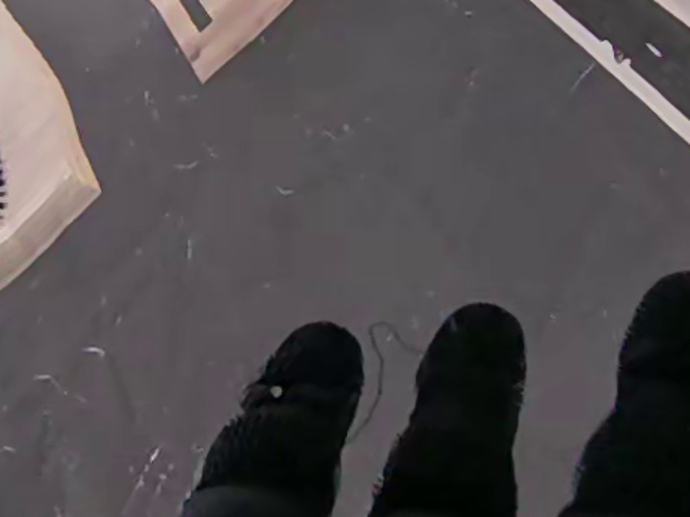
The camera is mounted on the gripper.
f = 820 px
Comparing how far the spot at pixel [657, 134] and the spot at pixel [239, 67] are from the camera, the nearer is the spot at pixel [657, 134].
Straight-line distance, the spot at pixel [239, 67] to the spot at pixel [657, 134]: thirty-nine centimetres.
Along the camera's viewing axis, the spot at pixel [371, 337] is sixty-two centimetres out.
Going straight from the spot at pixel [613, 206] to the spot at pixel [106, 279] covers forty-five centimetres.
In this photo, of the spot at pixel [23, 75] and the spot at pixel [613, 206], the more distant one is the spot at pixel [23, 75].
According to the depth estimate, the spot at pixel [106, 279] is seventy-six centimetres from the camera.
